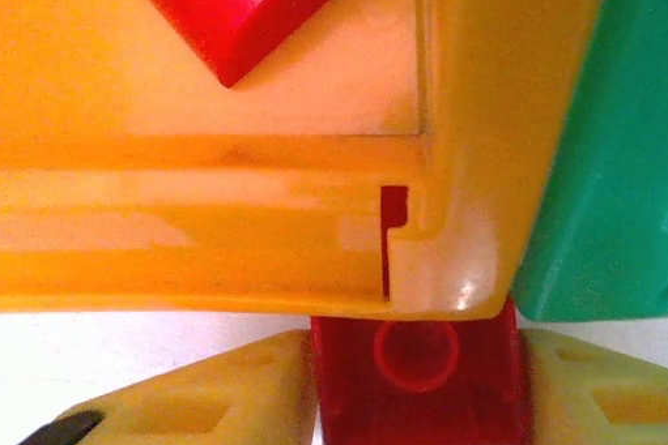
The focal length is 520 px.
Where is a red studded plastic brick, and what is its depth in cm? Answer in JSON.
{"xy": [424, 399], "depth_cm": 7.8}
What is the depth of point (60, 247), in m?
0.061
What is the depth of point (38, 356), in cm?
10.4
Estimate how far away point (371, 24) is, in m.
0.096
